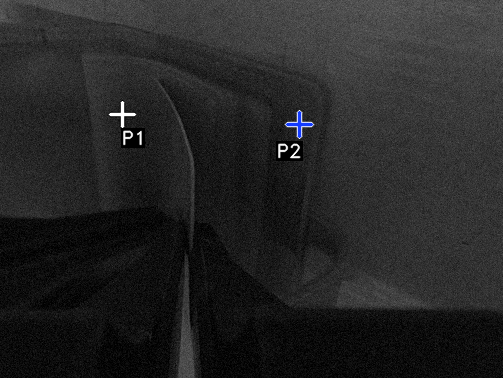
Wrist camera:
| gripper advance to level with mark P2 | 1.0 cm |
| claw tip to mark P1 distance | 5.4 cm |
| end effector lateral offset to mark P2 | right: 3.0 cm |
